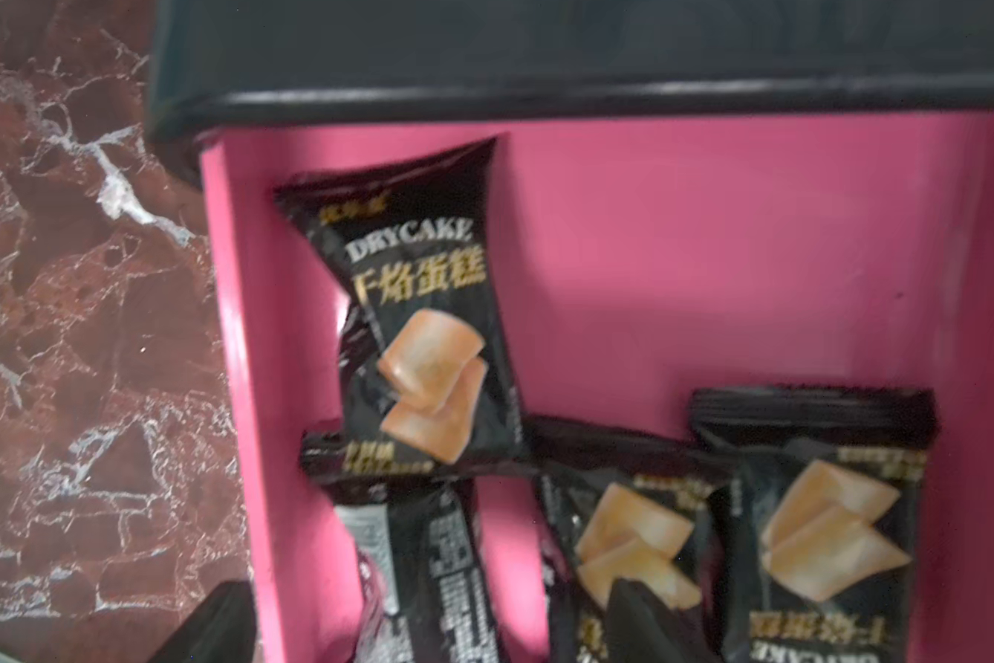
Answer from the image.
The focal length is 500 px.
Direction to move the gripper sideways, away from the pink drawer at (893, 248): left.
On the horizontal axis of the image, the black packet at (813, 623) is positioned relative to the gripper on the right.
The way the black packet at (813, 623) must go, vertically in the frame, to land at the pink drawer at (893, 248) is up.
